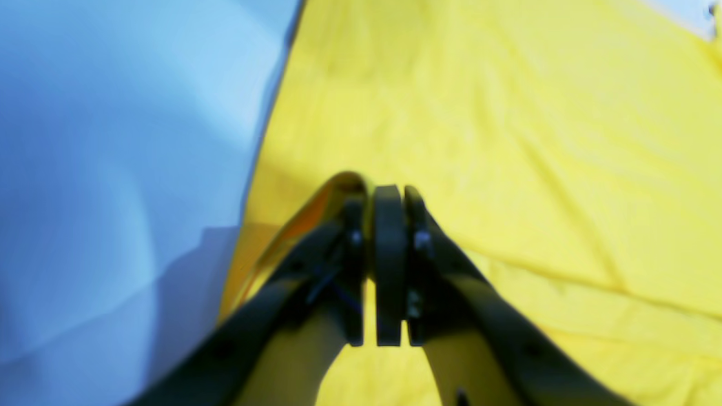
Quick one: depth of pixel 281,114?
183mm.
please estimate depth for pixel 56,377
134mm.
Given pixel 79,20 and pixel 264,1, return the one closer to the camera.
Pixel 79,20.
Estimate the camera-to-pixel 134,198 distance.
153mm.
